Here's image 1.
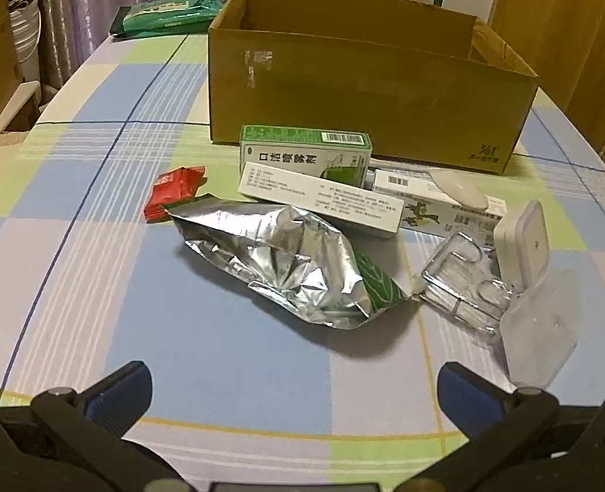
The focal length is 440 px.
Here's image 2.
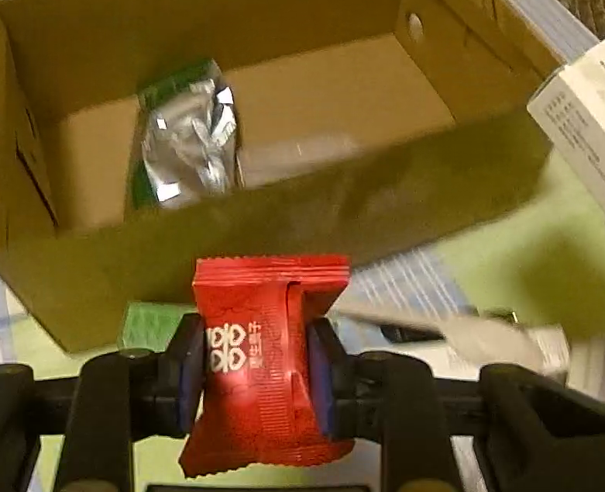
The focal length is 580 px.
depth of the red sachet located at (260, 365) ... 12.6 centimetres
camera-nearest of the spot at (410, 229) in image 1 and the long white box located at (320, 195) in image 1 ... the long white box located at (320, 195) in image 1
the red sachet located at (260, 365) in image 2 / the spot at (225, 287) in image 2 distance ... 2.1 centimetres
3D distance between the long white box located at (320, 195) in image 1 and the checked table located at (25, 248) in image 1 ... 24.9 centimetres
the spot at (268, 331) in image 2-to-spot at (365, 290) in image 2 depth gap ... 24.4 centimetres
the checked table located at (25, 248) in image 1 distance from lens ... 31.5 centimetres
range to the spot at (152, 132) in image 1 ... 44.4 centimetres
